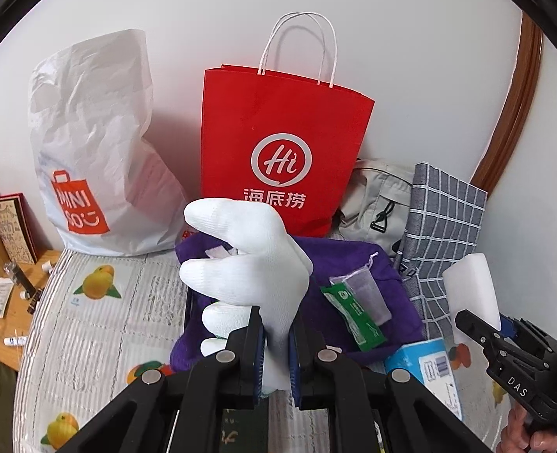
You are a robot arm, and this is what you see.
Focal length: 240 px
Please report the distance between the lens and pixel (93, 317). Give it in centimetres. Answer in JSON.
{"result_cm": 24.6}
Is it the case that pixel (214, 109) is closer to the camera than pixel (237, 170)? Answer in JSON.
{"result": true}
Report the depth value at pixel (420, 255). Give it in centimetres. Answer in JSON.
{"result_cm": 37.8}
Pixel (213, 276) — depth in centimetres? Answer in JSON.
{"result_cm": 11.2}
Tell me the distance from the camera to pixel (397, 158). Give it in centimetres. Answer in JSON.
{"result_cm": 48.6}
what is distance between pixel (93, 317) and pixel (397, 158)
Give it in centimetres. Answer in JSON.
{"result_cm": 64.8}
please estimate depth for pixel (218, 126)
Give it in centimetres. Answer in JSON.
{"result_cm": 29.0}
